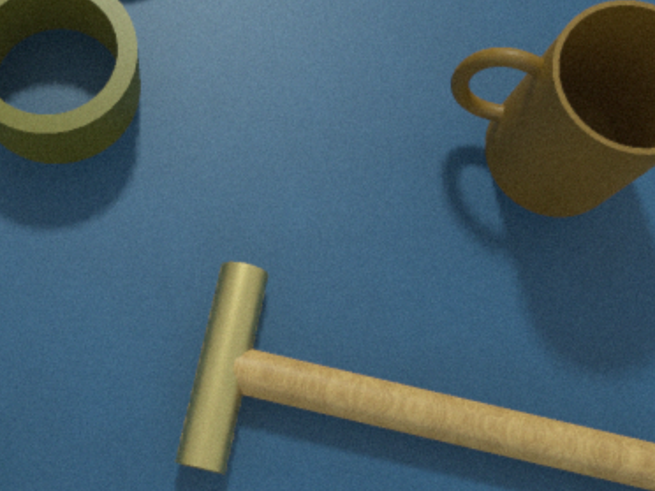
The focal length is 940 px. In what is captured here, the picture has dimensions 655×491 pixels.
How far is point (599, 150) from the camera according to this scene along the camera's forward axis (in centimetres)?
47.5

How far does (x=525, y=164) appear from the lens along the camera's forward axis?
530mm

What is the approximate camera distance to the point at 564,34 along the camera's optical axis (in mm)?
481

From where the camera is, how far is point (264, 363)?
496mm

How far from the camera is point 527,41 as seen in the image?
59.8cm

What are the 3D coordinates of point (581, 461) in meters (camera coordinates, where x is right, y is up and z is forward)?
(0.131, -0.113, 0.510)

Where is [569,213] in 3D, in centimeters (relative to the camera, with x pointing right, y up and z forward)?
(13.8, 1.8, 56.4)

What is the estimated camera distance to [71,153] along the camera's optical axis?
520mm

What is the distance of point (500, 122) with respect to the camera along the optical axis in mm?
548

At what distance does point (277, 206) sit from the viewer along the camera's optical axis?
0.55 m

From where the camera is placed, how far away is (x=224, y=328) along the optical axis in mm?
496
